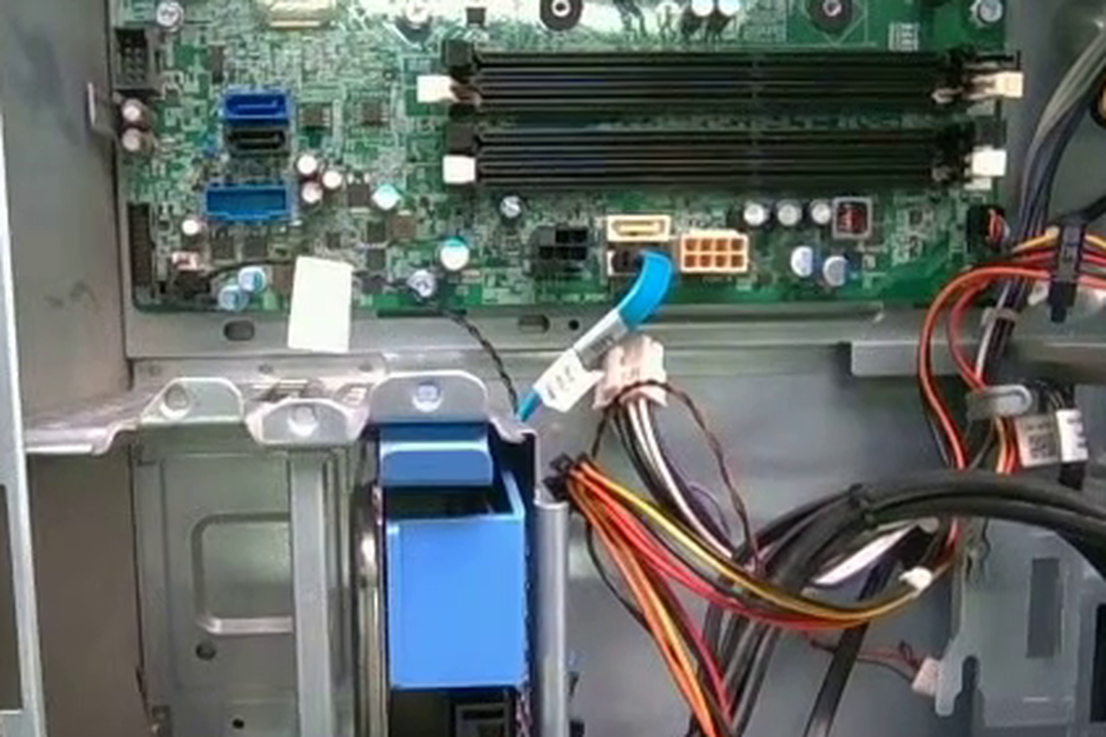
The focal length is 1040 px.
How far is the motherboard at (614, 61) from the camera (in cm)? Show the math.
Physical size ≈ 24.2 cm
Endpoints: (114, 61), (1007, 61)
Size in the image = 1007 − 114 = 893 px
Distance = focal length × physical size ÷ size in the image = 1040 × 24.2 ÷ 893 = 28.2 cm
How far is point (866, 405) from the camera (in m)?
0.316
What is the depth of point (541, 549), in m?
0.169
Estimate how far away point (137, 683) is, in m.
0.300
